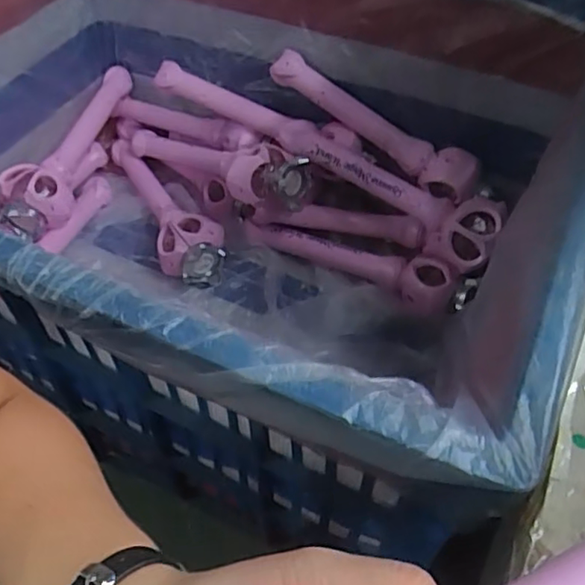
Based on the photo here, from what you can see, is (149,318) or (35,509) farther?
(149,318)

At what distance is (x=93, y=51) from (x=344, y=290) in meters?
0.570

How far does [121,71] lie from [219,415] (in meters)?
0.745

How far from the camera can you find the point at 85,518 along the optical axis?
0.233m

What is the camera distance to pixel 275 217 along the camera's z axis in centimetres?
90.6

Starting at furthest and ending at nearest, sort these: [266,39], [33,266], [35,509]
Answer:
[266,39], [33,266], [35,509]

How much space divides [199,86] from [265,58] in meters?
0.108

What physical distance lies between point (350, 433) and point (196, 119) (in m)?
0.773

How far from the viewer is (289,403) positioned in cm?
34.6

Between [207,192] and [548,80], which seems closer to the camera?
[548,80]

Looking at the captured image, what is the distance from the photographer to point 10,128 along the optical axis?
34.36 inches

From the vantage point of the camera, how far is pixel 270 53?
0.865m

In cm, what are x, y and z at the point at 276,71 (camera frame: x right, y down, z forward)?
(-2.3, -31.8, 85.7)

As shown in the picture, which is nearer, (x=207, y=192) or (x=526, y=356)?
(x=526, y=356)

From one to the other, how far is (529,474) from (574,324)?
0.103 m

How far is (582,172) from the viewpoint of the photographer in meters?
0.456

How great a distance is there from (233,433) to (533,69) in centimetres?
57.6

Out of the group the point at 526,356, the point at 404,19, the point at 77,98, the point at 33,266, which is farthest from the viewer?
the point at 77,98

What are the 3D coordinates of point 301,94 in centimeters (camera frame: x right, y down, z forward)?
(1.3, -29.0, 87.2)

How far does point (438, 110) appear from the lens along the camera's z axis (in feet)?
2.652

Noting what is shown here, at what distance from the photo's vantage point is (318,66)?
32.82 inches

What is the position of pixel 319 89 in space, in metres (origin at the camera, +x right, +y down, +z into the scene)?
(0.039, -0.292, 0.857)

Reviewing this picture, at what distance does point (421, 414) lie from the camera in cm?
33.0
